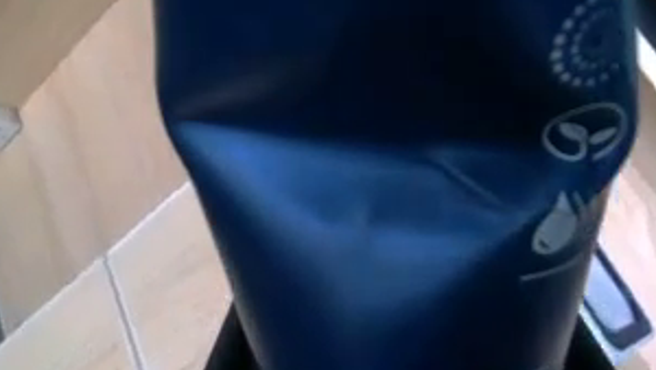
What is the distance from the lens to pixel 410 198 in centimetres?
5.4

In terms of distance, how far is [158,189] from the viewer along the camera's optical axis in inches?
44.63

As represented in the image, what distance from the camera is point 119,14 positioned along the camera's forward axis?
1269 mm

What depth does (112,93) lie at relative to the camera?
124.7 cm

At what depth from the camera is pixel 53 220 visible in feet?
4.233

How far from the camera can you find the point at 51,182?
1312mm

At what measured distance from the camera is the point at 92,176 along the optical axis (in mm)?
1245

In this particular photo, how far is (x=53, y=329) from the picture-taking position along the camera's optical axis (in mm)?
394

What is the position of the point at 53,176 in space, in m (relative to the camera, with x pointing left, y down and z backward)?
(0.496, -0.015, -1.310)

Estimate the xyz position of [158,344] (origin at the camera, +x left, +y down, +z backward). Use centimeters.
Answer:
(8.1, 7.7, -34.3)

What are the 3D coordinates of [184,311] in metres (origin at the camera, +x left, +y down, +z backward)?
(0.067, 0.060, -0.336)

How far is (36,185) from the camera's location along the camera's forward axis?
133.9cm
